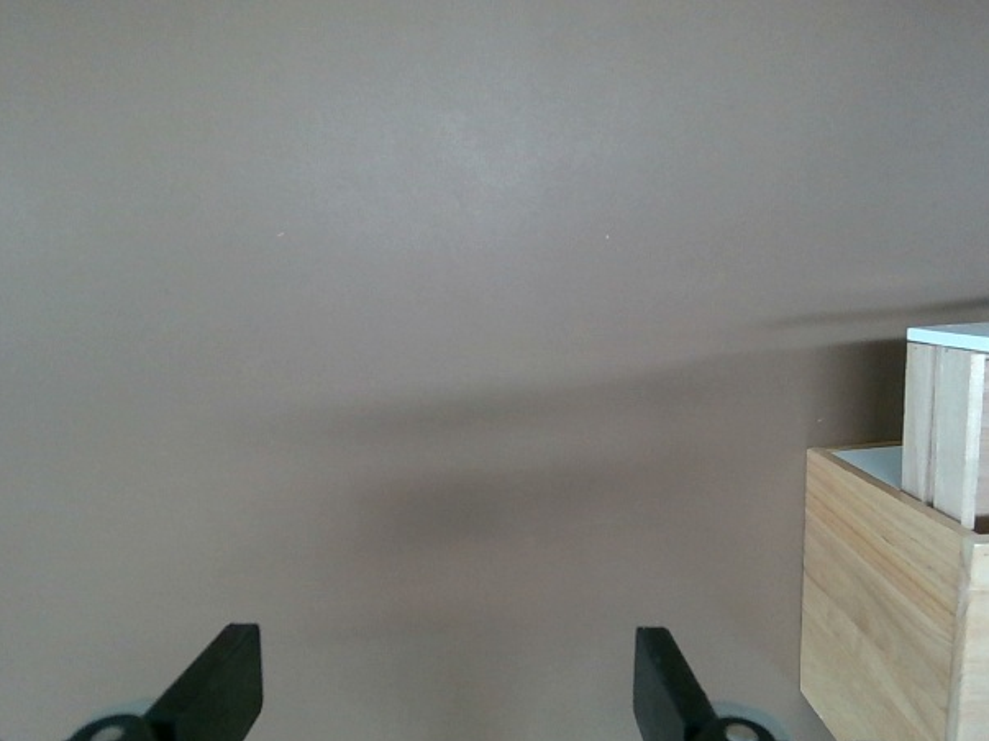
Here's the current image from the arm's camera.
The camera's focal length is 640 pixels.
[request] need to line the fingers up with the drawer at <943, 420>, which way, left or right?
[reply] right
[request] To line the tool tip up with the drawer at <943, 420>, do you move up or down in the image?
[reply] up
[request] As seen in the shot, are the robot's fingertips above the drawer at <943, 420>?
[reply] no
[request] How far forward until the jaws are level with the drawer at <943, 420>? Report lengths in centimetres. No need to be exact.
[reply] approximately 26 centimetres
